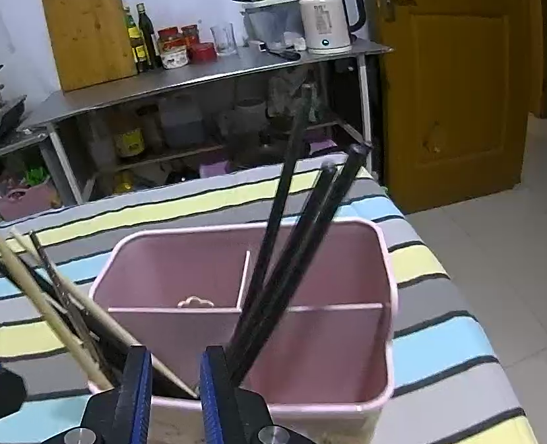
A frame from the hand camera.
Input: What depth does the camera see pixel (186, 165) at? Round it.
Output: 5 feet
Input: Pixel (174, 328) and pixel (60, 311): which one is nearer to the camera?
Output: pixel (60, 311)
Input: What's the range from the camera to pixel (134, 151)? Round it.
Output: 5 feet
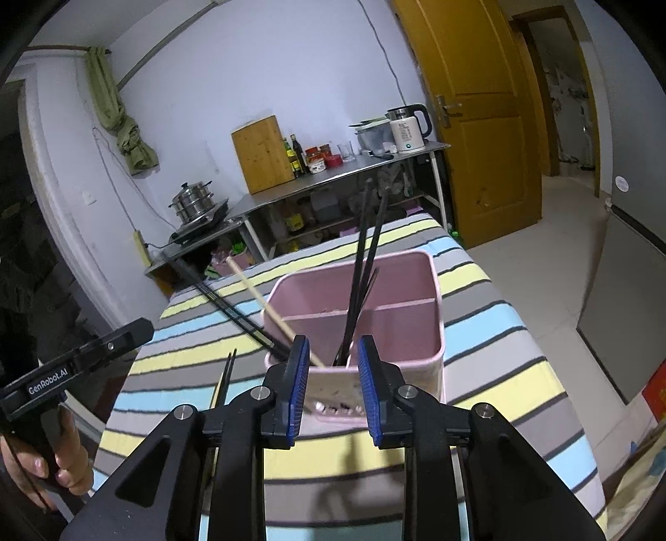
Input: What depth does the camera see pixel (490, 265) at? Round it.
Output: 4 feet
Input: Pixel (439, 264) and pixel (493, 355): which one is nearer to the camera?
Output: pixel (493, 355)
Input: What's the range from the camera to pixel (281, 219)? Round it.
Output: 5 feet
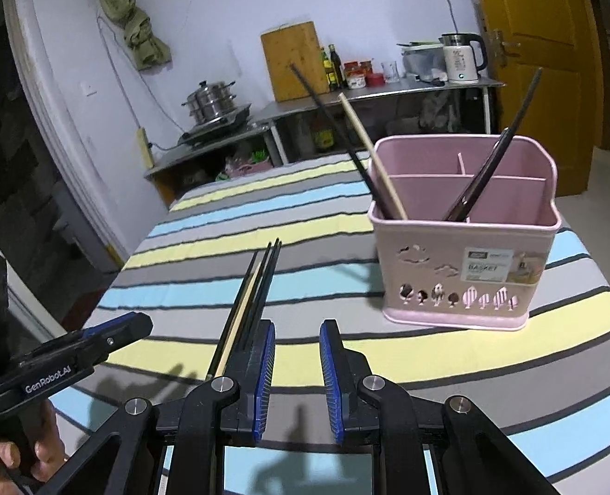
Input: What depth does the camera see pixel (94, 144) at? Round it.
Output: 3 feet
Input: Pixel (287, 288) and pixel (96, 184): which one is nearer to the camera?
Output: pixel (287, 288)
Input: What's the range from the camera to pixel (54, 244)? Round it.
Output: 7 feet
